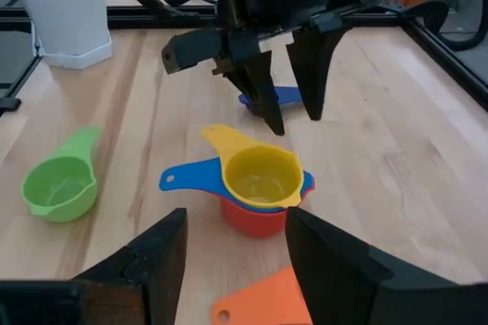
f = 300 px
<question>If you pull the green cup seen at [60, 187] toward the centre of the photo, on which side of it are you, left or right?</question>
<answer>right</answer>
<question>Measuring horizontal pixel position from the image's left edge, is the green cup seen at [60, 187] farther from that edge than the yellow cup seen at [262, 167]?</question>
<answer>no</answer>
